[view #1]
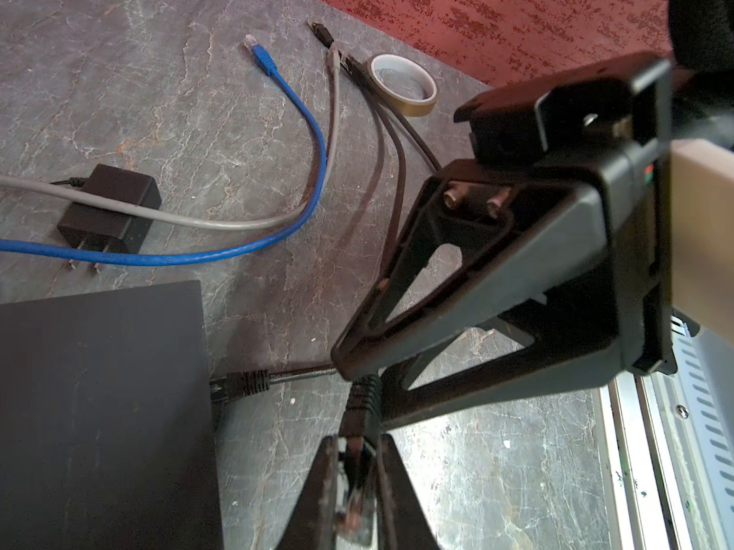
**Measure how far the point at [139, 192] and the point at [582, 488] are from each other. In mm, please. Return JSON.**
{"estimate_mm": 349}

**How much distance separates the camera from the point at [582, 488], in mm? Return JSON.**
{"estimate_mm": 227}

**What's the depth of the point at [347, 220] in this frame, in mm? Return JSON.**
{"estimate_mm": 274}

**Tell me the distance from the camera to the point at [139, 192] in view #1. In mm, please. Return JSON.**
{"estimate_mm": 199}

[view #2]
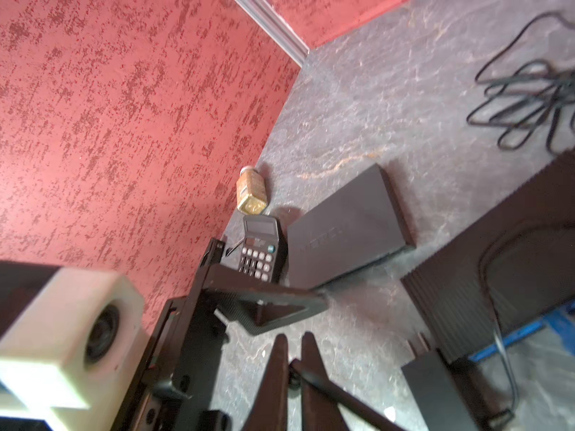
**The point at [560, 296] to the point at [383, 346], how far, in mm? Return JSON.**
{"estimate_mm": 135}

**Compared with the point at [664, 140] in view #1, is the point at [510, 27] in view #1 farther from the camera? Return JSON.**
{"estimate": true}

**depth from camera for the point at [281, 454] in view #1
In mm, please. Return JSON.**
{"estimate_mm": 181}

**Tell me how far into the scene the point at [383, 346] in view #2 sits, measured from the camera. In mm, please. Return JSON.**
{"estimate_mm": 231}

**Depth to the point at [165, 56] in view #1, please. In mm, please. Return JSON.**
{"estimate_mm": 298}

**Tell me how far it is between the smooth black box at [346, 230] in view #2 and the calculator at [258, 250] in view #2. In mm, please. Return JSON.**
{"estimate_mm": 186}

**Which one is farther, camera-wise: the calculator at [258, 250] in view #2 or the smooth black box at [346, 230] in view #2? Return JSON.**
{"estimate": "calculator"}

